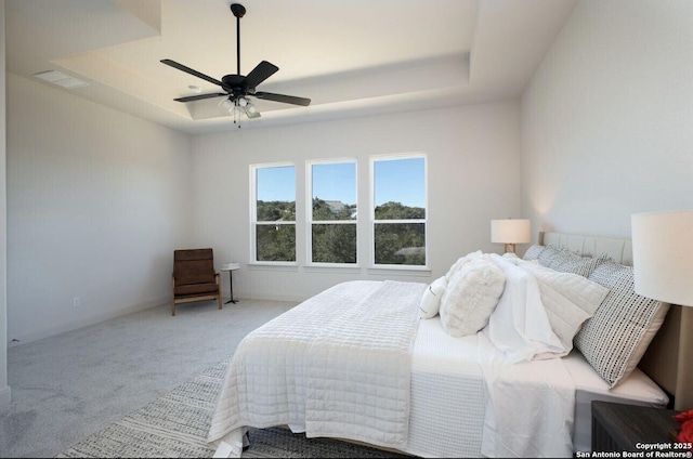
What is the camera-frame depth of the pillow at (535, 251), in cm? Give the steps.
Edges: (522, 258), (545, 246)
Actual span across the line of sight ≈ 22.3 cm
Apparent span = sqrt((545 - 522)^2 + (258 - 246)^2) = 26 px
Focal length ≈ 310 px
Depth = focal length * actual span / apparent span = 310 * 22.3 / 26 = 265.9 cm
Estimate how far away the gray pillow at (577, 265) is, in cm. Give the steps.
Edges: (551, 268), (611, 260)
Actual span across the line of sight ≈ 34.6 cm
Apparent span = sqrt((611 - 551)^2 + (268 - 260)^2) = 61 px
Depth = focal length * actual span / apparent span = 310 * 34.6 / 61 = 175.8 cm
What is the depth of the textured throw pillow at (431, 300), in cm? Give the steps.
Edges: (439, 277), (426, 319)
Actual span across the line of sight ≈ 27.9 cm
Apparent span = sqrt((439 - 426)^2 + (319 - 277)^2) = 44 px
Depth = focal length * actual span / apparent span = 310 * 27.9 / 44 = 196.6 cm
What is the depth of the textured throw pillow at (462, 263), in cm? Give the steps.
Edges: (445, 278), (480, 250)
Actual span across the line of sight ≈ 33.5 cm
Apparent span = sqrt((480 - 445)^2 + (278 - 250)^2) = 45 px
Depth = focal length * actual span / apparent span = 310 * 33.5 / 45 = 230.8 cm
